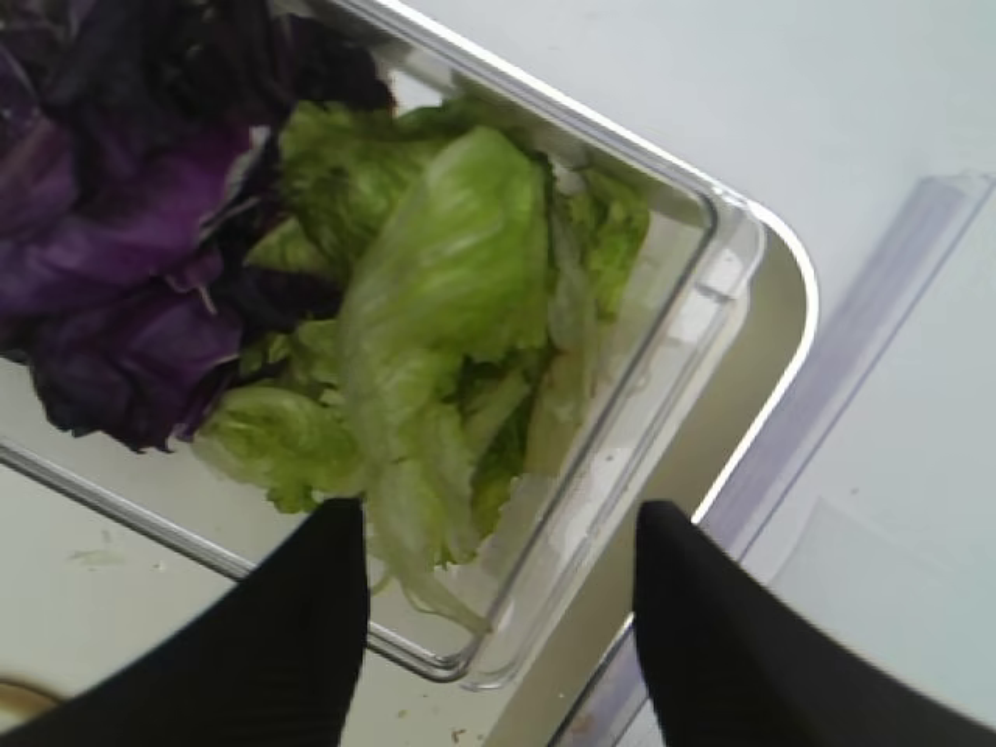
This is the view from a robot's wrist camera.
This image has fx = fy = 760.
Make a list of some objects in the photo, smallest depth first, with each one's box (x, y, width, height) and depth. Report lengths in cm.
1. green lettuce leaf: [336, 128, 212, 502], 16.3 cm
2. clear plastic container: [0, 0, 767, 688], 16.6 cm
3. purple cabbage leaf: [0, 129, 249, 190], 18.3 cm
4. green lettuce leaf: [280, 103, 170, 182], 18.7 cm
5. purple cabbage leaf: [0, 45, 78, 192], 18.7 cm
6. green lettuce leaf: [523, 195, 78, 283], 18.8 cm
7. green lettuce leaf: [458, 350, 87, 109], 19.3 cm
8. green lettuce leaf: [288, 319, 50, 70], 19.4 cm
9. green lettuce leaf: [568, 170, 83, 151], 19.5 cm
10. purple cabbage leaf: [26, 282, 217, 169], 19.6 cm
11. green lettuce leaf: [246, 218, 89, 61], 19.9 cm
12. green lettuce leaf: [195, 384, 169, 128], 20.0 cm
13. green lettuce leaf: [472, 392, 60, 145], 20.8 cm
14. green lettuce leaf: [240, 333, 49, 45], 20.9 cm

